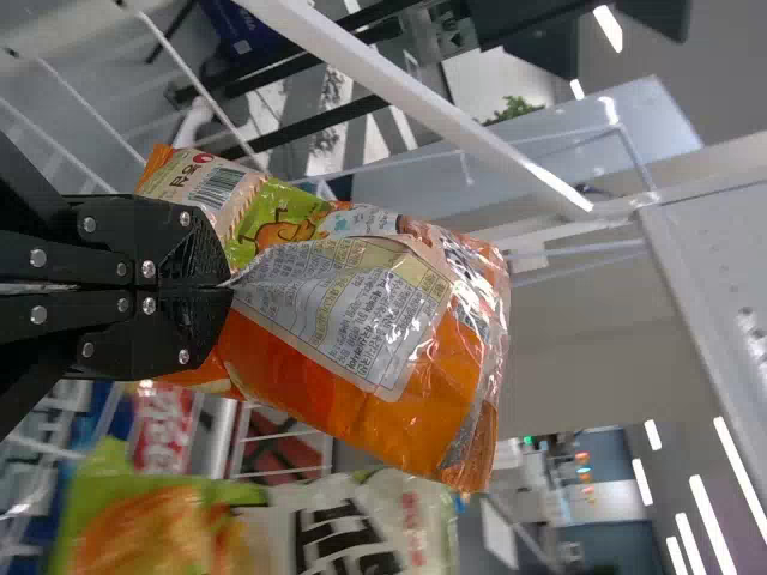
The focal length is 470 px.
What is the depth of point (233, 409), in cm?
38.4
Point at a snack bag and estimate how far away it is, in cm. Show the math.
Location: (381, 521)
Opposite edges: (66, 506), (452, 506)
Apparent size = 452 - 66 = 386 px
Actual size ~ 20.7 cm
Distance = focal length * actual size / apparent size = 470 * 20.7 / 386 = 25.2 cm
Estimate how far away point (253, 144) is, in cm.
194.0
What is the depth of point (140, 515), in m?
0.241
